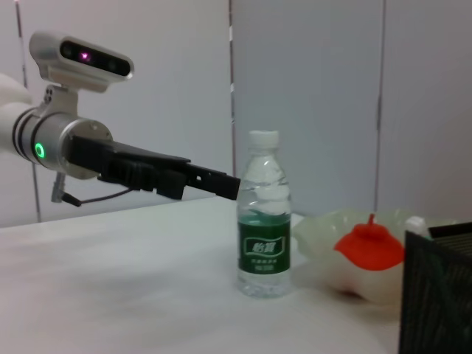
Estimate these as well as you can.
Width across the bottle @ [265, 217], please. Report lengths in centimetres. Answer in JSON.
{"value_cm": 5.8}

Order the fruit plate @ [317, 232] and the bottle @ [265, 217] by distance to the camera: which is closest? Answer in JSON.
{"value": "bottle"}

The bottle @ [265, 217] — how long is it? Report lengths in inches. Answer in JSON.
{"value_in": 7.0}

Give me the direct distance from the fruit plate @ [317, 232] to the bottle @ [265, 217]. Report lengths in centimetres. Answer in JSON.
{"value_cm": 13.5}

